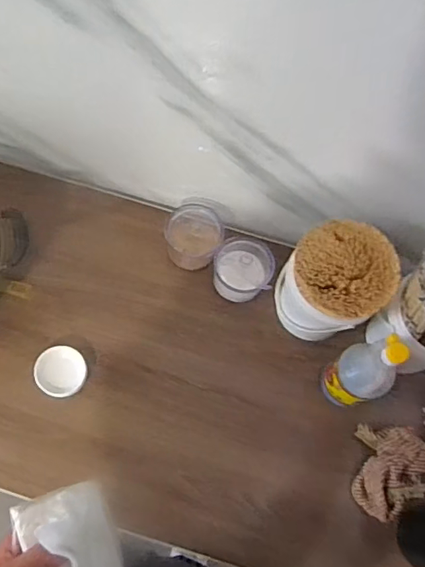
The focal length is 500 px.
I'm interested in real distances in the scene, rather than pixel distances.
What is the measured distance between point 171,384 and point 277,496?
26.5 cm

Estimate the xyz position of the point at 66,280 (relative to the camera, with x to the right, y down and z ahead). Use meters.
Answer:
(-0.280, -0.002, 0.947)

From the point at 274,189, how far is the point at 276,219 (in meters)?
0.075

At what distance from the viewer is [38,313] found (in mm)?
910

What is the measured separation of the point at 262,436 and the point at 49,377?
37.9 cm

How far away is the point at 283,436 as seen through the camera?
2.837 ft

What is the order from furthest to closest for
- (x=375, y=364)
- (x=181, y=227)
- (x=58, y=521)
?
(x=181, y=227), (x=375, y=364), (x=58, y=521)

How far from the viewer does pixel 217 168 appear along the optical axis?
966 millimetres

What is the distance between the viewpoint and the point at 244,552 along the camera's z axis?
79.0cm

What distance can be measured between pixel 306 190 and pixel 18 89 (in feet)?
1.807

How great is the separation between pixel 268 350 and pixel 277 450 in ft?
0.585

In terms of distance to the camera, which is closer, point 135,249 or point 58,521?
point 58,521

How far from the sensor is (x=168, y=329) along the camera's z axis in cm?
93.1

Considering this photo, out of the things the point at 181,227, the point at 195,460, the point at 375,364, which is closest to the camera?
the point at 375,364

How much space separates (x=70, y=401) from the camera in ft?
2.804

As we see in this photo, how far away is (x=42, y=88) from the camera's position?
3.073 feet

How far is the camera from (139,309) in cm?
94.5

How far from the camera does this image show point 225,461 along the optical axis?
84.8 cm

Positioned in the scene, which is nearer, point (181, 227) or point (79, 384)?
point (79, 384)

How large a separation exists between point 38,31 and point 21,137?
7.55 inches

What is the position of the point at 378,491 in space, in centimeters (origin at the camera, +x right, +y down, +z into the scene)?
(27.3, 34.7, 82.5)

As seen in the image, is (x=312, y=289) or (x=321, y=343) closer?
(x=312, y=289)

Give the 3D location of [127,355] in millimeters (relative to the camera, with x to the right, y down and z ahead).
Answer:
(-158, 135, 907)
